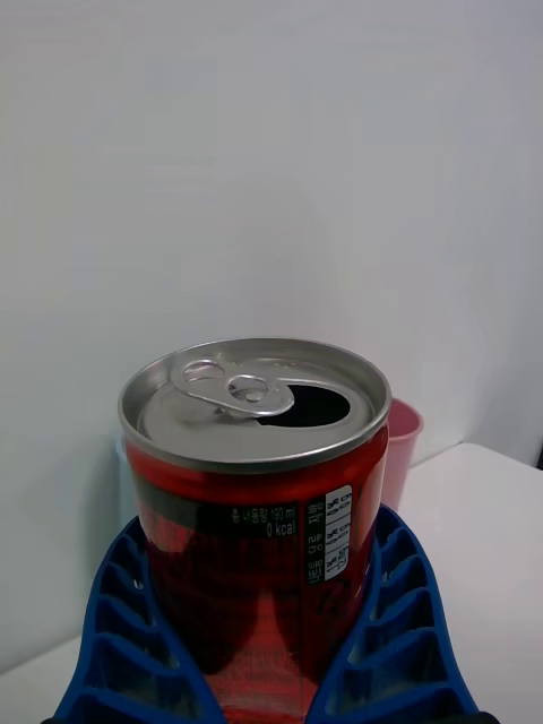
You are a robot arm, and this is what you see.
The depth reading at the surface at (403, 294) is 64.3 cm.
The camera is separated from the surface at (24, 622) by 39.1 cm.
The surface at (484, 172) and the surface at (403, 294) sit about 25.0 cm from each other.
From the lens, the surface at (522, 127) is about 72.4 cm away.
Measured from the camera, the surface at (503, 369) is 101.4 cm away.
